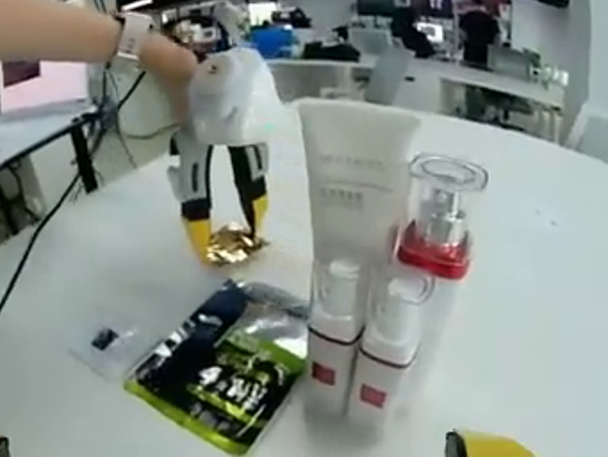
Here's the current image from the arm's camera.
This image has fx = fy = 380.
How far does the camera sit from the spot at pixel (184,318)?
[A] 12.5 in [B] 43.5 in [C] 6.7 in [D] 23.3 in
A
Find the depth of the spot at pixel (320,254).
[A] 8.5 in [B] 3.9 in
A
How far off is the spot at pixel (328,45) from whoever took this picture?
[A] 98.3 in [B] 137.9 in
A
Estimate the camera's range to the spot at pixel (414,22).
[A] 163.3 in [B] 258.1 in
A
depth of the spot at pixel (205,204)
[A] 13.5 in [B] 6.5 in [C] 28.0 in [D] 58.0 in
A
